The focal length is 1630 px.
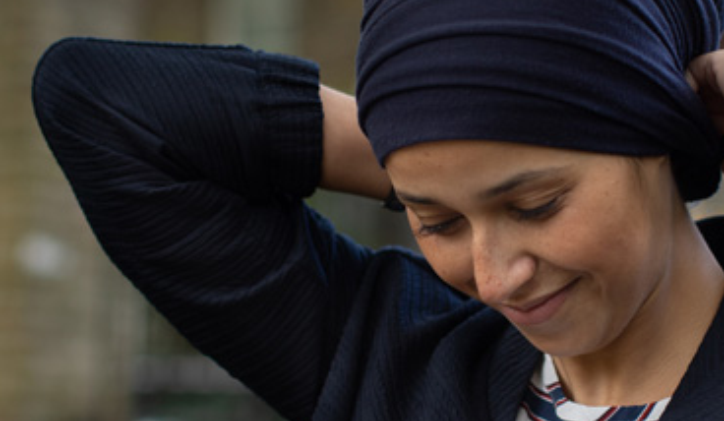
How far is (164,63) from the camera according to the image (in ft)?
6.44

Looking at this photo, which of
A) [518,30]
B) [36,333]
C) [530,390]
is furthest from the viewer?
[36,333]

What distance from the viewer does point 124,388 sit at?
8.11m

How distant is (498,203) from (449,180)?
0.05m

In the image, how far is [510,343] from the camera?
1.81 m

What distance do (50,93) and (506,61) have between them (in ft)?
2.29

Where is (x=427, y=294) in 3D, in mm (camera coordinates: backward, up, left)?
(-1910, -98, -77)

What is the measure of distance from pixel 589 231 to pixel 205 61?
2.08ft

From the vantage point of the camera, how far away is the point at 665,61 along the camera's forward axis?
154 centimetres

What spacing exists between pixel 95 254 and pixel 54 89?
6156mm

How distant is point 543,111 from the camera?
147 centimetres

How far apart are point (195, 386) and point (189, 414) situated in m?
0.63

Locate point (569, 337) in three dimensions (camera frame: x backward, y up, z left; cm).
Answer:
(-157, -12, -20)

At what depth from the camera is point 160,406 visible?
8.65 m

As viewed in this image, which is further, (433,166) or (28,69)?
(28,69)

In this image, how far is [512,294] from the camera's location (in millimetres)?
1531

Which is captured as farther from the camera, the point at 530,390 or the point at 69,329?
the point at 69,329

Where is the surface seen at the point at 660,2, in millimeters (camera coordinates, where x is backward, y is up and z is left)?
(-1547, 200, -285)

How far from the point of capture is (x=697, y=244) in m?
1.73

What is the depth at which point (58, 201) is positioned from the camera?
309 inches

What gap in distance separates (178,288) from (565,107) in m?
0.62

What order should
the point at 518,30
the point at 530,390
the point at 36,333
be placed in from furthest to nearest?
the point at 36,333 → the point at 530,390 → the point at 518,30

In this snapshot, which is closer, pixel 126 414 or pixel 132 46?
pixel 132 46
